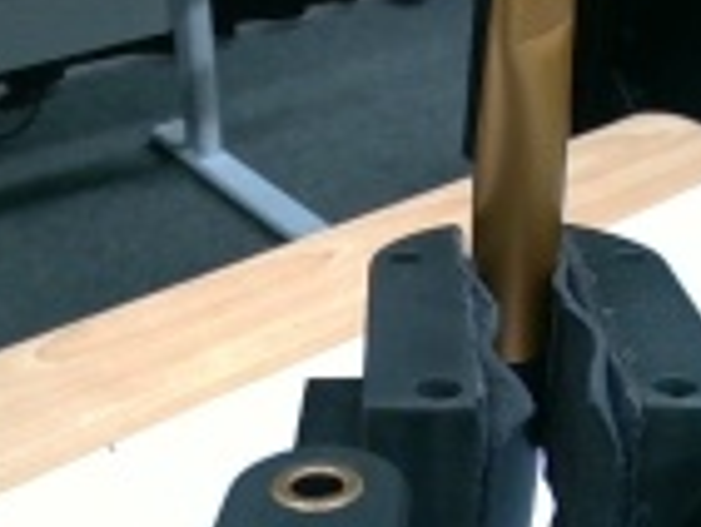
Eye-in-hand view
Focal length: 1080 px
Relative to the camera, is the makeup brush seen at (524, 121) nearer than pixel (7, 360)?
yes
Pixel (688, 435) is it farther from camera than pixel (400, 111)?
no
Distance from camera to pixel (141, 196): does it exceed 50 in?
yes
Can you tell how far pixel (206, 166) is from the camera? A rough figure will do.
74 in
What distance separates pixel (216, 280) from the camera? A rough figure will do.
19 in
How far would I have to move to get from pixel (206, 166) to pixel (688, 435) in a straight line? A rough figure will do.
72 in
Check: pixel (67, 171) nearer than 100 in to camera?
yes
